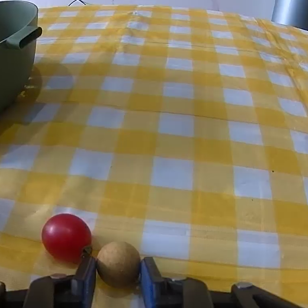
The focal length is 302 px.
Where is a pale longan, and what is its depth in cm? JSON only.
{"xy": [119, 263], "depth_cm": 13.8}
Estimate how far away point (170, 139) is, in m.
0.243
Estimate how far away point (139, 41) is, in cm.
36.0
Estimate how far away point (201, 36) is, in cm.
37.0
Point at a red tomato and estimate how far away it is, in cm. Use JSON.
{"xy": [66, 237], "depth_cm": 17.0}
